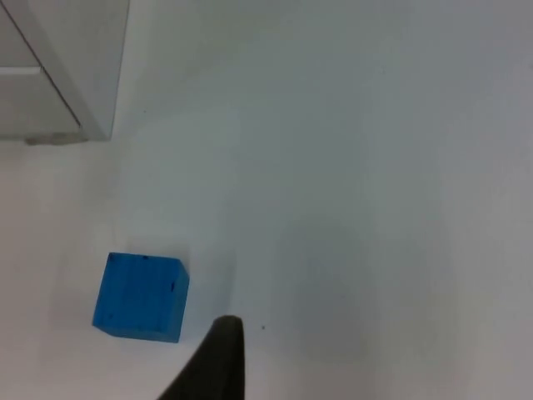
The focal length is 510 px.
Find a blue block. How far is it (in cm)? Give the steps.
Location: (143, 287)
Opposite edges: (100, 291), (185, 303)
Apparent size = √((185 − 100)² + (303 − 291)²) = 86 px
Actual size ≈ 6.2 cm
Distance from the camera = focal length × actual size ÷ apparent size = 510 × 6.2 ÷ 86 = 36.8 cm
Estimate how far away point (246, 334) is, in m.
0.377
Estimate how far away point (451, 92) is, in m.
0.461
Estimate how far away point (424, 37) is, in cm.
48.8
